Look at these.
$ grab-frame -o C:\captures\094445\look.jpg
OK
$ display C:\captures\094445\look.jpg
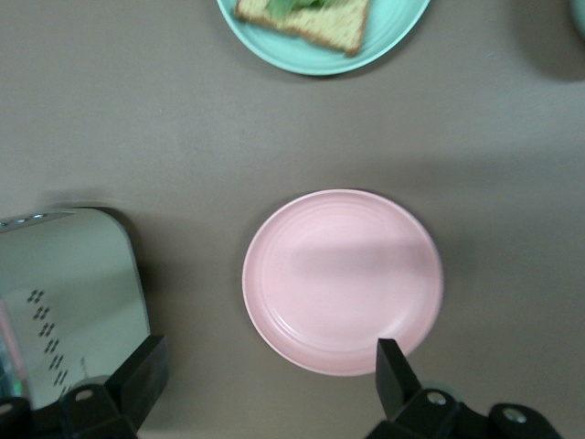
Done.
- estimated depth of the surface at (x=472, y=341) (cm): 37.9
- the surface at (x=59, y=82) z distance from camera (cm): 36.3
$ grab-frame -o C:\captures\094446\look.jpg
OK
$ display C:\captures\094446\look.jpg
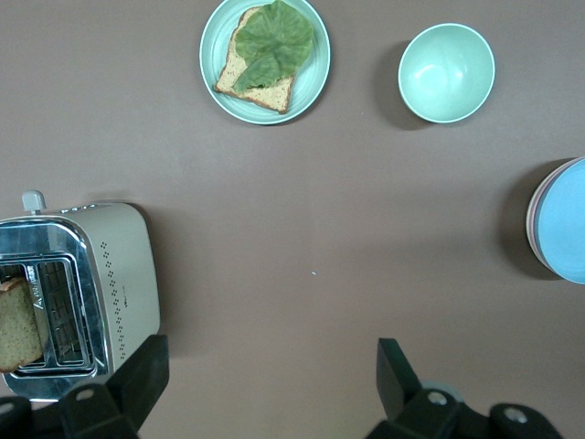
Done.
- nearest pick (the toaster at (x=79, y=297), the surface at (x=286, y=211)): toaster at (x=79, y=297)
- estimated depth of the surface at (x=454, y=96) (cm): 54.0
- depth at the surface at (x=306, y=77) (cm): 54.9
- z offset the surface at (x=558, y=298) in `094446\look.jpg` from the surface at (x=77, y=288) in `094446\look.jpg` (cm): 15.2
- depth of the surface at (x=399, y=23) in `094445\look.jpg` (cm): 31.3
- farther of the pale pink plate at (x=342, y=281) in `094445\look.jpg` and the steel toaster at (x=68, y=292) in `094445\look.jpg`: pale pink plate
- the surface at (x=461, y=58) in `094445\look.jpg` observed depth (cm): 32.5
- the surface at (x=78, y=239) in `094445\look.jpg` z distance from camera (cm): 31.1
